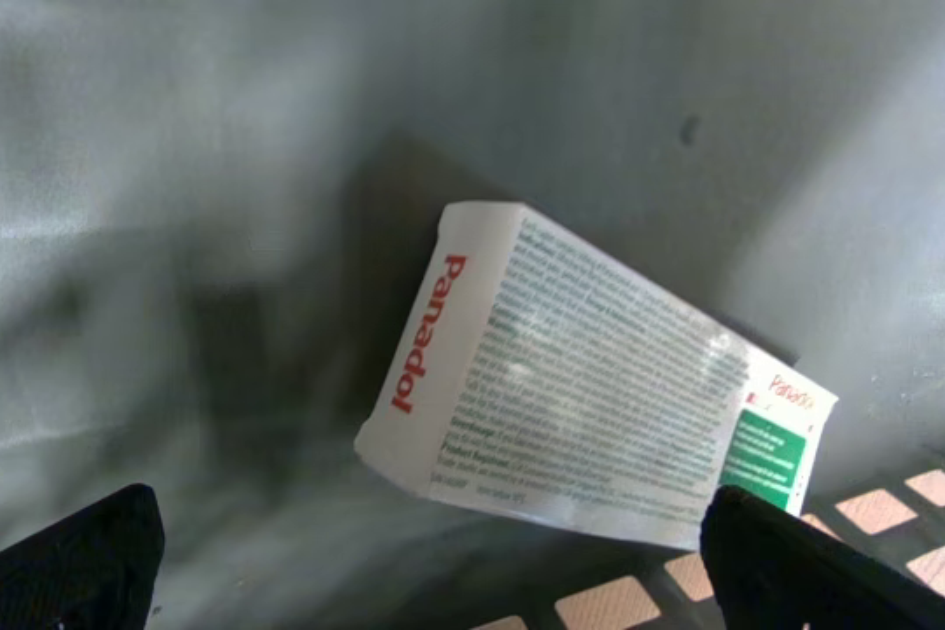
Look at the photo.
The green label is located 10 cm from the end effector's fingertips.
